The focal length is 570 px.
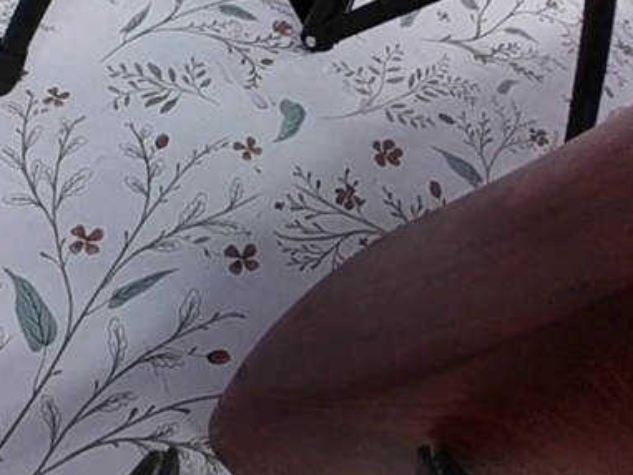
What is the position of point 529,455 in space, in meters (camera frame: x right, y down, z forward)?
(0.036, 0.038, 0.088)

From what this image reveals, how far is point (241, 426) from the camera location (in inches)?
6.21

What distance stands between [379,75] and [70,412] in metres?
0.225

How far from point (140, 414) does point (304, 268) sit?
0.287 ft

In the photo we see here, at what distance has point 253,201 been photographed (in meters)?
0.239

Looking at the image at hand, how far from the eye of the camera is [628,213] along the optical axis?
0.231 feet

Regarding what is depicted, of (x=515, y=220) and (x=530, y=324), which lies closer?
(x=530, y=324)

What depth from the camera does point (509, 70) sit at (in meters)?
0.334

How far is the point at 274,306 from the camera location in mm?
220

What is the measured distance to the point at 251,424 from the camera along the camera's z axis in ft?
0.499

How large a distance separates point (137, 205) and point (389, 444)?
0.153 meters

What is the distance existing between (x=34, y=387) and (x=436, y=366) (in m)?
0.150

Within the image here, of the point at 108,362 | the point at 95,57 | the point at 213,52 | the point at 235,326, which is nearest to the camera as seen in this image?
the point at 108,362

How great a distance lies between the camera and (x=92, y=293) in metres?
0.200

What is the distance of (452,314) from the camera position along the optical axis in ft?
0.310

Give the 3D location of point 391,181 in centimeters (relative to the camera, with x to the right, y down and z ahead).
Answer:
(3.5, -2.6, 26.4)

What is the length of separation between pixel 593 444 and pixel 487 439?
1.9 cm

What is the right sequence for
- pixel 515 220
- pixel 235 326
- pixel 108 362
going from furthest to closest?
pixel 235 326 > pixel 108 362 > pixel 515 220

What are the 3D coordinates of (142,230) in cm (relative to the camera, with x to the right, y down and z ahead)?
(-6.9, -0.2, 21.8)

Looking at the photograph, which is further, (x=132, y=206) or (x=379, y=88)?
(x=379, y=88)

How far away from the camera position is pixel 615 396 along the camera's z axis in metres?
0.071

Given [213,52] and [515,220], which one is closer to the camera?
[515,220]

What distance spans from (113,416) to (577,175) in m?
0.165
